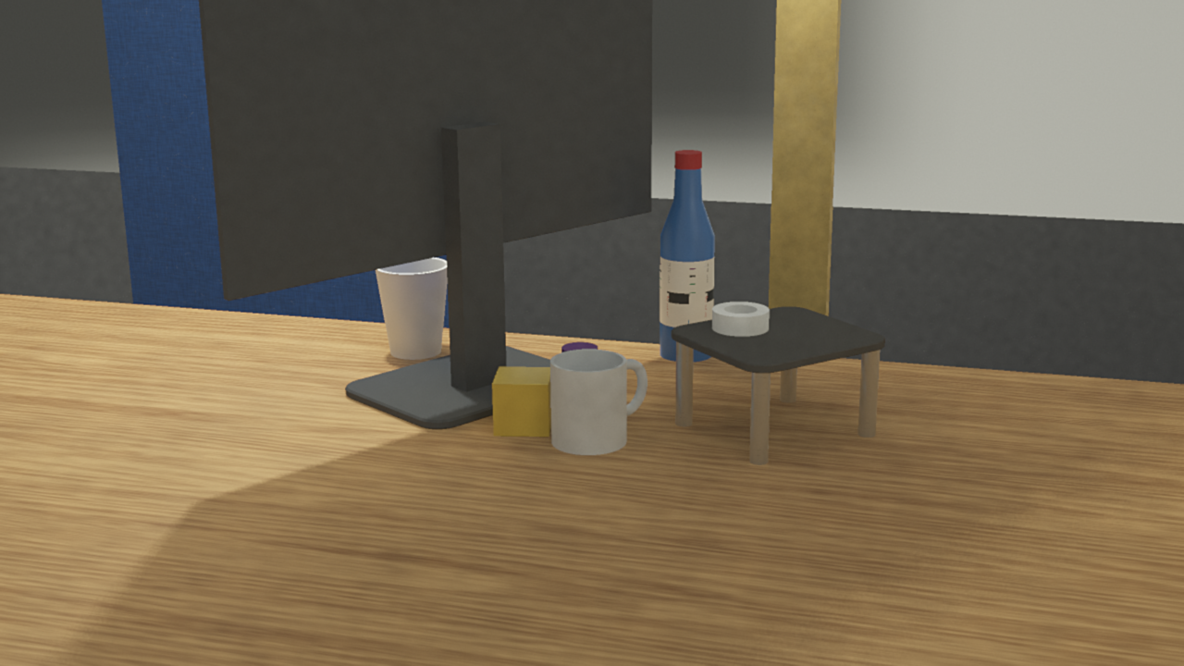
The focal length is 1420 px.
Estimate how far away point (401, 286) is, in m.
1.57
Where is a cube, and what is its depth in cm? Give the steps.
Location: (522, 401)
Opposite edges: (521, 367), (521, 436)
Size in pixels = 436 − 367 = 69 px
Physical size ≈ 6.7 cm
Depth = focal length × physical size ÷ size in pixels = 1420 × 6.7 ÷ 69 = 137.9 cm
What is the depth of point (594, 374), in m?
1.30
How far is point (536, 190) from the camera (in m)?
1.51
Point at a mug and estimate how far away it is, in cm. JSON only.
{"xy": [592, 400], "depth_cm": 130.4}
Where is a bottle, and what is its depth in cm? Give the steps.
Location: (685, 256)
Opposite edges: (660, 255), (713, 256)
Size in pixels = √((713 − 660)² + (256 − 255)²) = 53 px
Physical size ≈ 5.8 cm
Depth = focal length × physical size ÷ size in pixels = 1420 × 5.8 ÷ 53 = 155.4 cm
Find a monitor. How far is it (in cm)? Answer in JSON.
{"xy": [422, 154], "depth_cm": 139.7}
